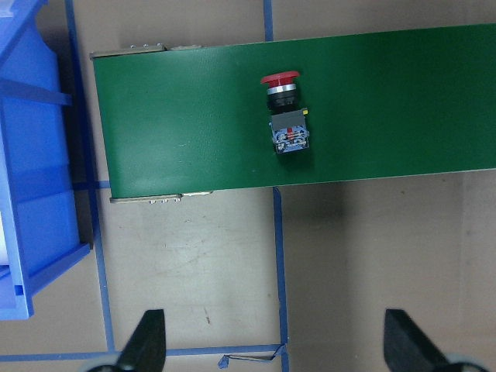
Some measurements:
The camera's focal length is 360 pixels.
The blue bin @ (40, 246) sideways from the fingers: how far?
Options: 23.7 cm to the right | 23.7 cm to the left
23.7 cm to the left
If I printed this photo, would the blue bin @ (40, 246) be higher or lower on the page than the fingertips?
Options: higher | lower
higher
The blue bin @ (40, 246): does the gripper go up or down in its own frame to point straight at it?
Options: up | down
down
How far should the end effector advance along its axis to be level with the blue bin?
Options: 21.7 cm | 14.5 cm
21.7 cm
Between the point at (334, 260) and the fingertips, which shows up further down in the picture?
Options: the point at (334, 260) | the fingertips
the fingertips
